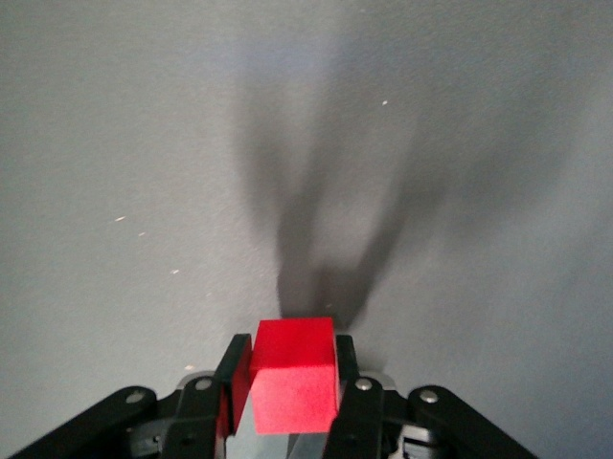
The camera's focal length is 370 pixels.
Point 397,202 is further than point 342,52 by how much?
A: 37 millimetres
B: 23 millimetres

B

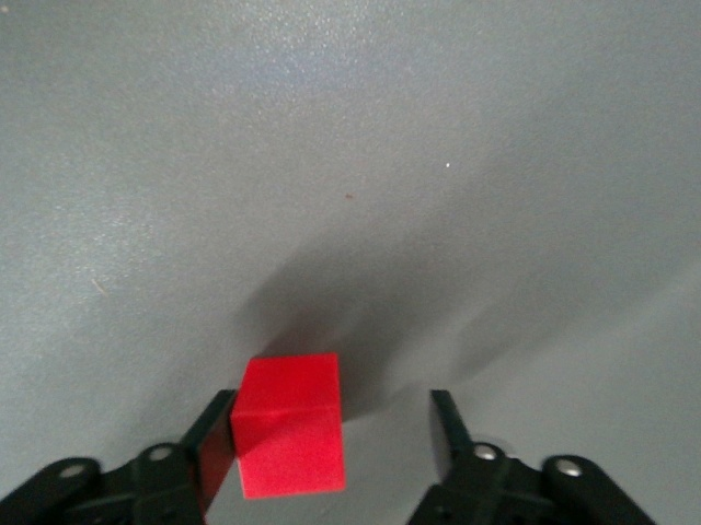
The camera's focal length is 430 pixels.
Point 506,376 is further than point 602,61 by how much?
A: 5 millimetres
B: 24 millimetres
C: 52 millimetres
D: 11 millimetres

B

